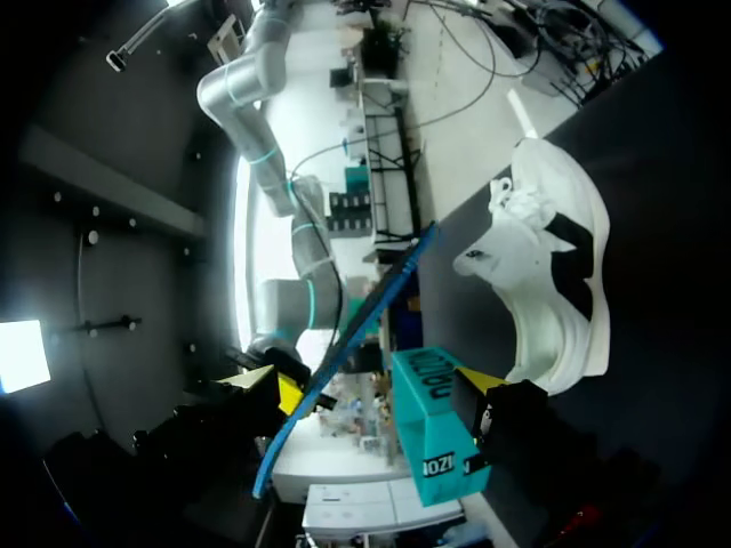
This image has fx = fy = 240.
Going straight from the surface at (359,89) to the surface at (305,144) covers 1.218 m.
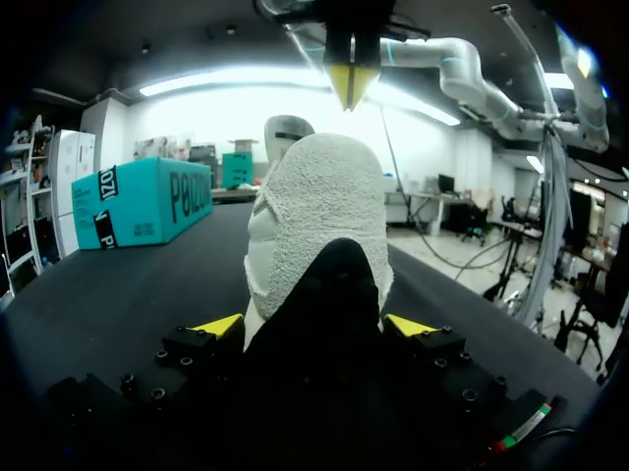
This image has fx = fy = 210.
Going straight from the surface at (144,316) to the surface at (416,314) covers 0.230 m.
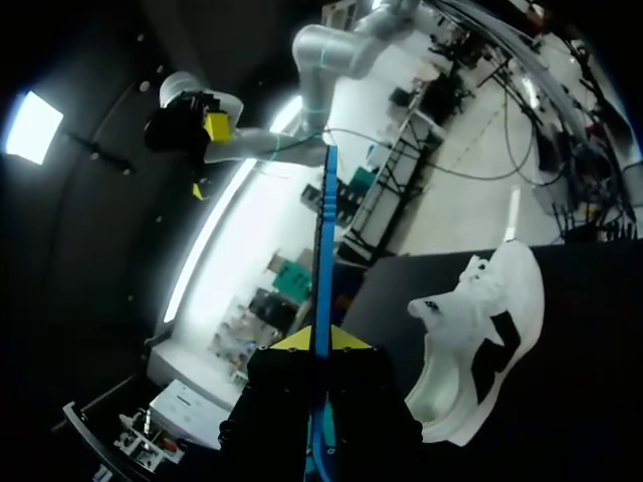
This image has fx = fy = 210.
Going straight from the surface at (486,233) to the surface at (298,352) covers 1.712 m.
